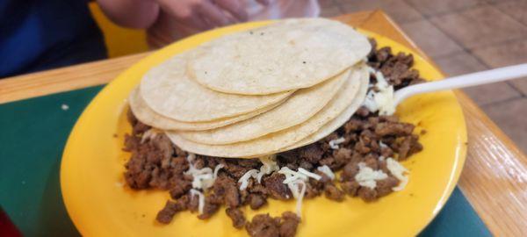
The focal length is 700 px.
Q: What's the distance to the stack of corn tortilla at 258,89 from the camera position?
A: around 46.4 cm
